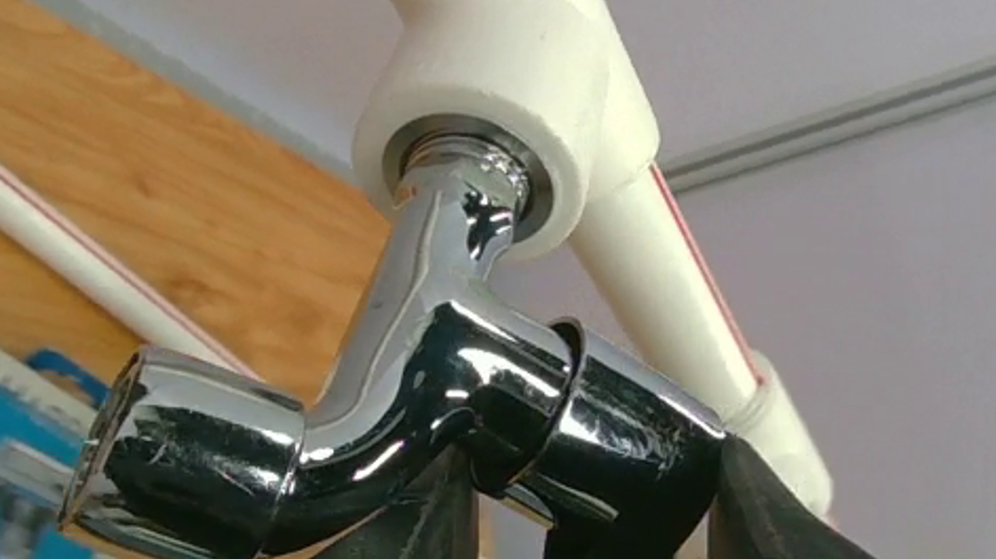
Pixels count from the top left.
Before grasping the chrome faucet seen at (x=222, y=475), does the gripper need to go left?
Yes.
